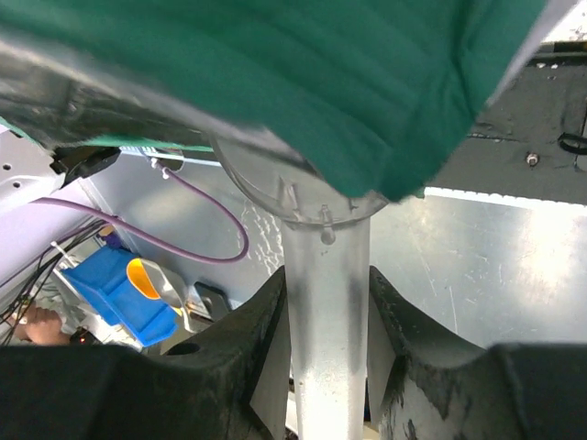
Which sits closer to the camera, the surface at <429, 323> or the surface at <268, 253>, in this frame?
surface at <429, 323>
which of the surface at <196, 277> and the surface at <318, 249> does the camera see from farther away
surface at <196, 277>
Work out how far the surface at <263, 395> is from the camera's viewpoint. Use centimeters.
7.3
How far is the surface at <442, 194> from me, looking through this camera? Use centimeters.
38.0
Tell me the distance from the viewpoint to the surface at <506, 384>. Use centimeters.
3.0
